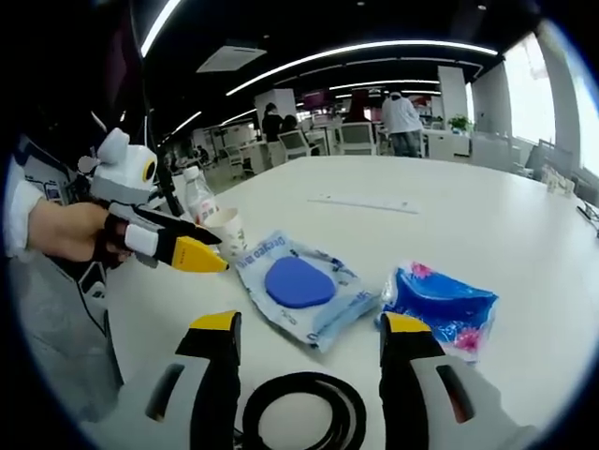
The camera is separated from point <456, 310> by 0.15 m.
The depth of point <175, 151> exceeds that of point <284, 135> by 1.96 m.
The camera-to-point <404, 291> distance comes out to 0.19 m.
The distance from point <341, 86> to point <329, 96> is 2.52 m.
